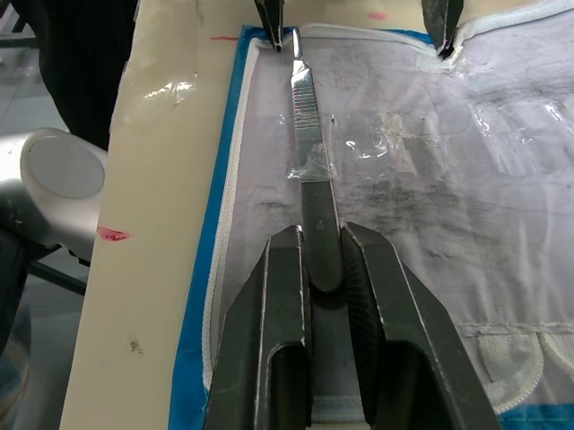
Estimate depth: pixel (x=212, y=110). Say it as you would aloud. Fourteen centimetres
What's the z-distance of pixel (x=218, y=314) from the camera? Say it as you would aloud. Nine centimetres
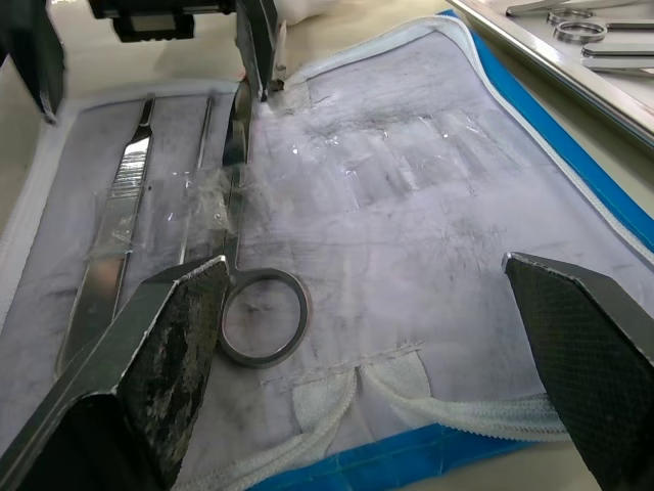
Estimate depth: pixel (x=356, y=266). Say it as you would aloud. Eleven centimetres
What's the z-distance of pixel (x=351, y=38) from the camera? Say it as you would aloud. Twenty centimetres
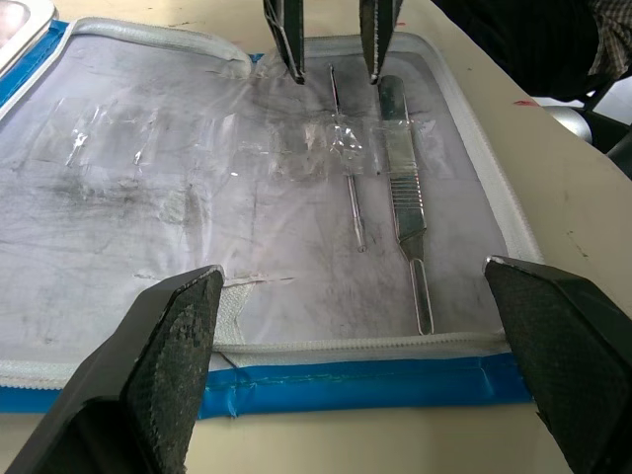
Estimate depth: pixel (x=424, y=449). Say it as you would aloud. Eight centimetres
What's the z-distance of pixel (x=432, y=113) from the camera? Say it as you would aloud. Fifteen centimetres
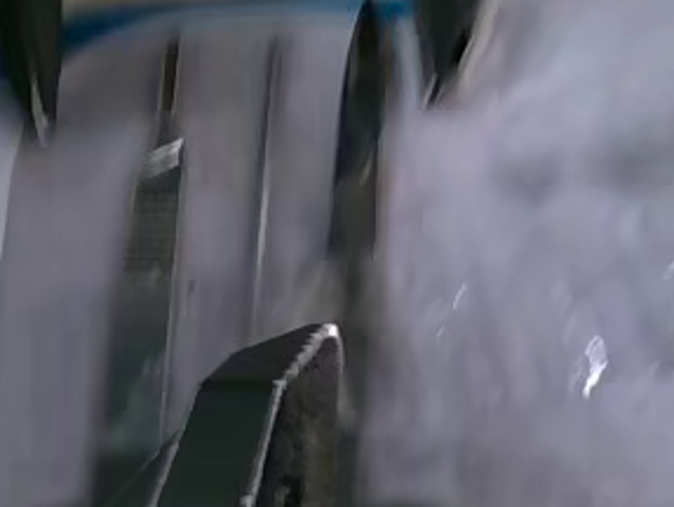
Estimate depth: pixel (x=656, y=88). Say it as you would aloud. Seventeen centimetres
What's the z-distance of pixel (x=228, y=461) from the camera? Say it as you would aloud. Seven centimetres
